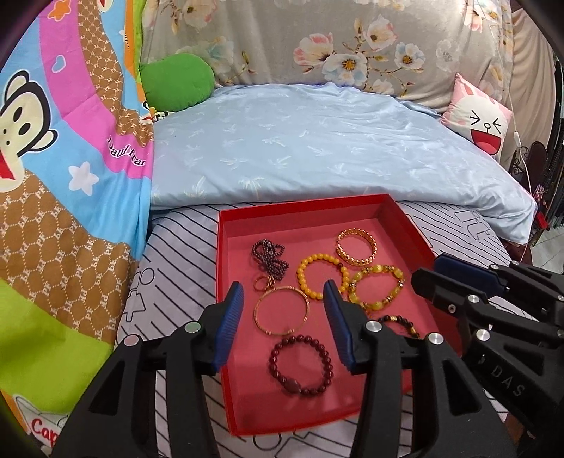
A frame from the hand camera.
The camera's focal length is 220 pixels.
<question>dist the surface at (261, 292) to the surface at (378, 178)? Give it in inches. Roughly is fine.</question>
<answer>Straight line: 11 in.</answer>
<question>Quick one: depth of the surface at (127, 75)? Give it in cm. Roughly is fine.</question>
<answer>It's 38 cm away.</answer>
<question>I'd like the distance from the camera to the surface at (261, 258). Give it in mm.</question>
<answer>Close to 256 mm.</answer>
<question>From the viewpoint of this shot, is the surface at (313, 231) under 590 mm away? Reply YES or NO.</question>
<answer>YES</answer>
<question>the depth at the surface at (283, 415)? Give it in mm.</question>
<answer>Roughly 141 mm.</answer>
